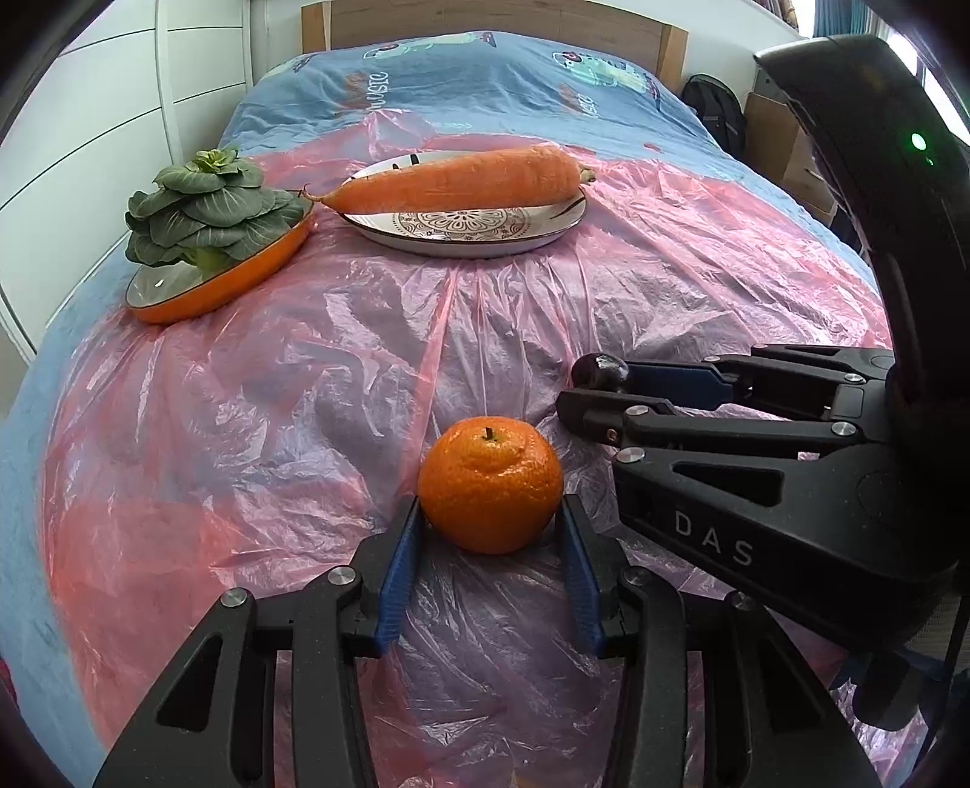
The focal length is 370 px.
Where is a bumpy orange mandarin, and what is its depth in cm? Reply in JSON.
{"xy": [490, 482], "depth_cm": 9.8}
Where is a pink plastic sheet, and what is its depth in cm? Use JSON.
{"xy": [240, 444], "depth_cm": 11.4}
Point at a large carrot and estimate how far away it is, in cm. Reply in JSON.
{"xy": [540, 173], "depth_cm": 22.6}
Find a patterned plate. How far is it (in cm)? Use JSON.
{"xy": [466, 231], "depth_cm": 22.5}
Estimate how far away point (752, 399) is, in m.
0.11
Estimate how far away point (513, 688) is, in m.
0.08
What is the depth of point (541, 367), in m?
0.16
